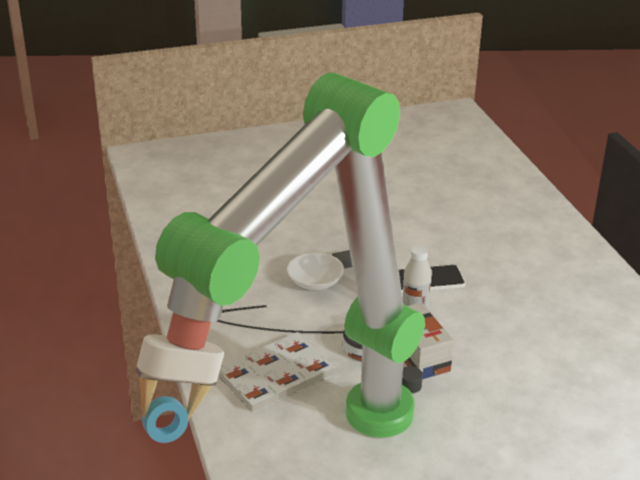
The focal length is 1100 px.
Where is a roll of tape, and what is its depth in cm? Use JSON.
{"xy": [174, 427], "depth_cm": 137.4}
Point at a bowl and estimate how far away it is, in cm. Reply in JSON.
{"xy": [315, 270], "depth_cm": 216.8}
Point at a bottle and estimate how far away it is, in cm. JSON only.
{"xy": [417, 278], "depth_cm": 197.4}
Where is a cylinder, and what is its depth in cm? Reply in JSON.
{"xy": [412, 378], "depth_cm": 186.5}
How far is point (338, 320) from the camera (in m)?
2.043
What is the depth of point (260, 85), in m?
2.622
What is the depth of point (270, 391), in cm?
185.0
